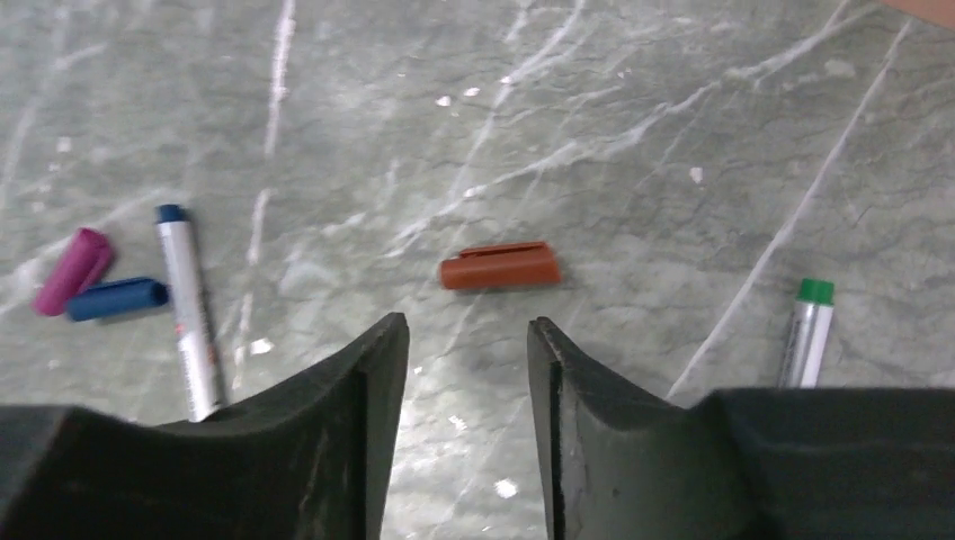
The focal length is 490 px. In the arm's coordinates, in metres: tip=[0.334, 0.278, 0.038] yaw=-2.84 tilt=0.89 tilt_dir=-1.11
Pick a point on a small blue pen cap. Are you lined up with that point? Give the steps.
Small blue pen cap: at (170, 213)
Spot straight below the gripper: (488, 318)
Error right in the picture ≈ -0.129 m
Error up in the picture ≈ 0.041 m
Picture right, in the arm's axes = (cos(yaw), sin(yaw)) = (cos(-2.84), sin(-2.84)) = (-0.955, -0.297)
Picture up, in the arm's axes = (-sin(yaw), cos(yaw)) = (0.297, -0.955)
Move = error right * picture right + error up * picture up = -0.129 * (-0.955, -0.297) + 0.041 * (0.297, -0.955) = (0.135, -0.001) m
Goal = tip + move = (0.334, 0.278) + (0.135, -0.001) = (0.469, 0.277) m
Distance to move = sqrt(0.135^2 + (-0.001)^2) = 0.135 m
Lined up (within 0.02 m)? 0.135 >= 0.02, so no
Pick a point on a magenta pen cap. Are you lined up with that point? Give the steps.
Magenta pen cap: at (81, 267)
Spot straight below the gripper: (488, 318)
Error right in the picture ≈ -0.174 m
Error up in the picture ≈ 0.020 m
Picture right, in the arm's axes = (cos(yaw), sin(yaw)) = (cos(-2.84), sin(-2.84)) = (-0.955, -0.297)
Picture up, in the arm's axes = (-sin(yaw), cos(yaw)) = (0.297, -0.955)
Move = error right * picture right + error up * picture up = -0.174 * (-0.955, -0.297) + 0.020 * (0.297, -0.955) = (0.172, 0.033) m
Goal = tip + move = (0.334, 0.278) + (0.172, 0.033) = (0.506, 0.311) m
Distance to move = sqrt(0.172^2 + 0.033^2) = 0.175 m
Lined up (within 0.02 m)? 0.175 >= 0.02, so no
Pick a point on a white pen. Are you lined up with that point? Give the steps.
White pen: at (197, 351)
Spot straight below the gripper: (488, 318)
Error right in the picture ≈ -0.119 m
Error up in the picture ≈ -0.014 m
Picture right, in the arm's axes = (cos(yaw), sin(yaw)) = (cos(-2.84), sin(-2.84)) = (-0.955, -0.297)
Picture up, in the arm's axes = (-sin(yaw), cos(yaw)) = (0.297, -0.955)
Move = error right * picture right + error up * picture up = -0.119 * (-0.955, -0.297) + (-0.014) * (0.297, -0.955) = (0.109, 0.049) m
Goal = tip + move = (0.334, 0.278) + (0.109, 0.049) = (0.443, 0.327) m
Distance to move = sqrt(0.109^2 + 0.049^2) = 0.120 m
Lined up (within 0.02 m)? 0.120 >= 0.02, so no
